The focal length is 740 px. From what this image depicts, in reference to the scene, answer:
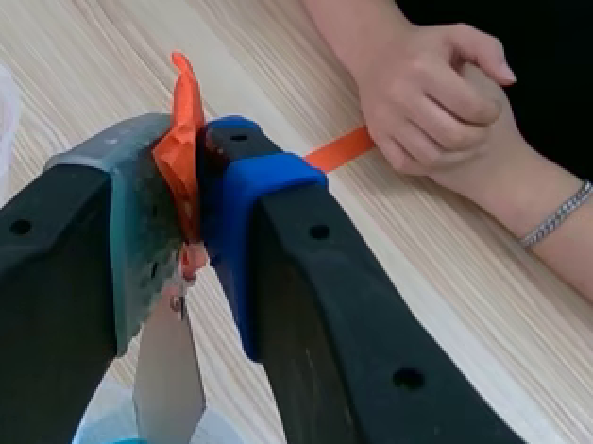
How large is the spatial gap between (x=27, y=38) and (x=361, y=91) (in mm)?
248

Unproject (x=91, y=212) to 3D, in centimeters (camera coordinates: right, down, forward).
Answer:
(-2.7, -0.1, 9.5)

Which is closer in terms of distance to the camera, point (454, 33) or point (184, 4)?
point (454, 33)

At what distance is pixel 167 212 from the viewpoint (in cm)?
12.3

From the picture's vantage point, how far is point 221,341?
0.447 meters

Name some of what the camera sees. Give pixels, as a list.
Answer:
- strip [163, 388]

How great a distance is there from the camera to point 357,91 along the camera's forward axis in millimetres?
589

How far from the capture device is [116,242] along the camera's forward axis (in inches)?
4.12

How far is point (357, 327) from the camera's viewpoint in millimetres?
75

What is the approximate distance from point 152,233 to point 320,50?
0.504m

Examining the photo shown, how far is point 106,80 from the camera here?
1.698 ft

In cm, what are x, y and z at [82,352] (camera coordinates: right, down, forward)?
(-2.9, 1.7, 10.0)

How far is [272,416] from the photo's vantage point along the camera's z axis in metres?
0.435

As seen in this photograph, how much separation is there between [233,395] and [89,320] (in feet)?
1.126

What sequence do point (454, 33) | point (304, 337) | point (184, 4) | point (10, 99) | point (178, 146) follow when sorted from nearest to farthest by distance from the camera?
1. point (304, 337)
2. point (178, 146)
3. point (10, 99)
4. point (454, 33)
5. point (184, 4)

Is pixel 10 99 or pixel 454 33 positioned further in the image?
pixel 454 33

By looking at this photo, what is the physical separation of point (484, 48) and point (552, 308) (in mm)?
189

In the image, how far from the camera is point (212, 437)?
351 millimetres
